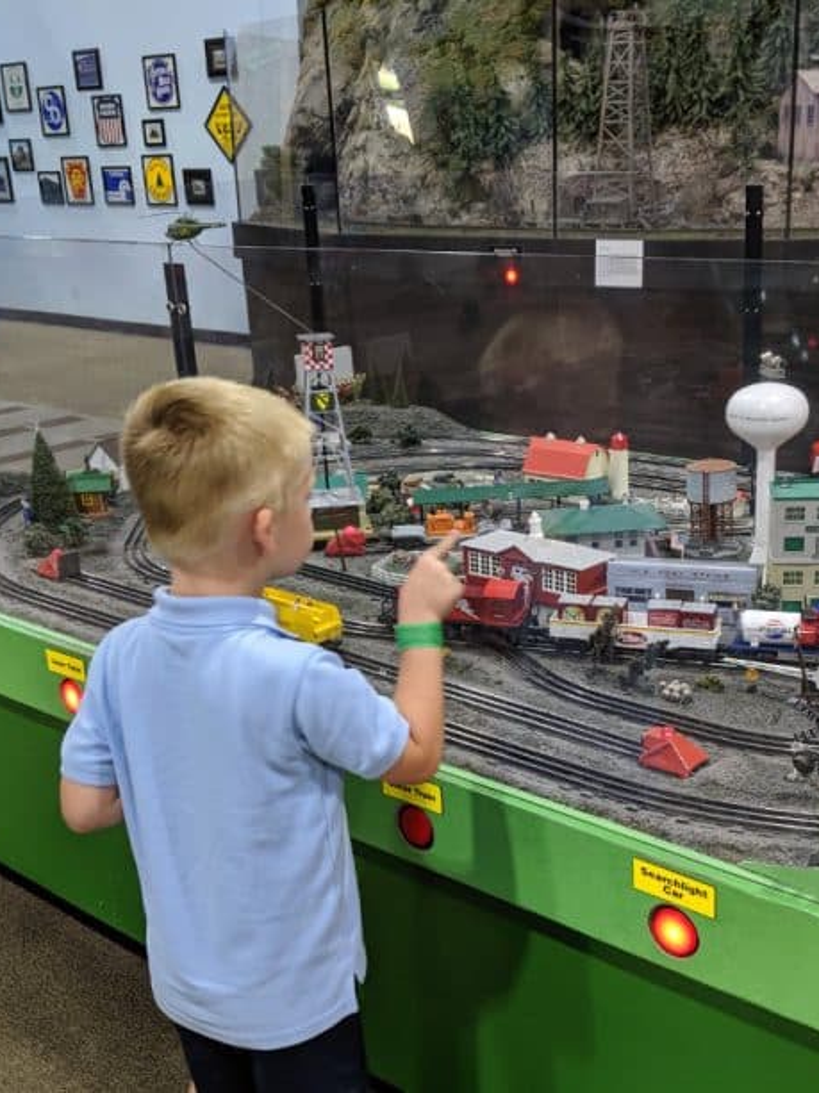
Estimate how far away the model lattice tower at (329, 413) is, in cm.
256.2
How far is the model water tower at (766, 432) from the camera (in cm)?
219.1
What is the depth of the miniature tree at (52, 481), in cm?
267.6
